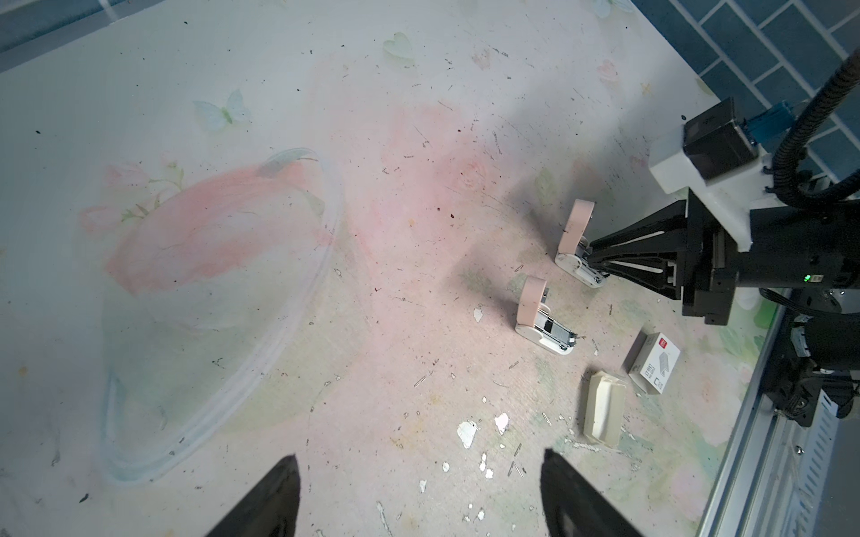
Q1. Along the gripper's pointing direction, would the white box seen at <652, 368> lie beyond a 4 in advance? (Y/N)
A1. Y

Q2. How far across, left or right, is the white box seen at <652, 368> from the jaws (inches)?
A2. Approximately 9.7 in right.

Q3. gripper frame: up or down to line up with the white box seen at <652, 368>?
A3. Shift down.

